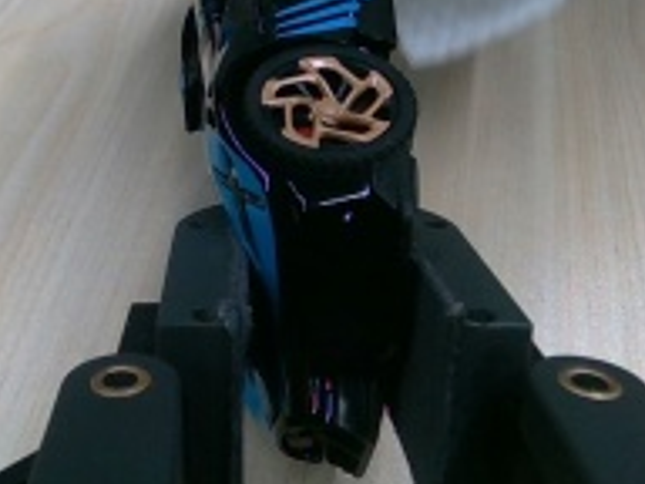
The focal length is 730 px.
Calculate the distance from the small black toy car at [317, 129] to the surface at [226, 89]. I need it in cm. ~1.3 centimetres
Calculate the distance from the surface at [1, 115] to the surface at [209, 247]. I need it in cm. ~11.6 centimetres
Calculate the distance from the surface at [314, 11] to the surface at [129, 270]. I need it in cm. ~8.1 centimetres
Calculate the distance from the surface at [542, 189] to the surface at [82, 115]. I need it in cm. ~11.1 centimetres
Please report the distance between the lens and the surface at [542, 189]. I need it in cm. ~16.8 centimetres
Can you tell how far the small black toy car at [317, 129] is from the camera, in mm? ~78 millimetres
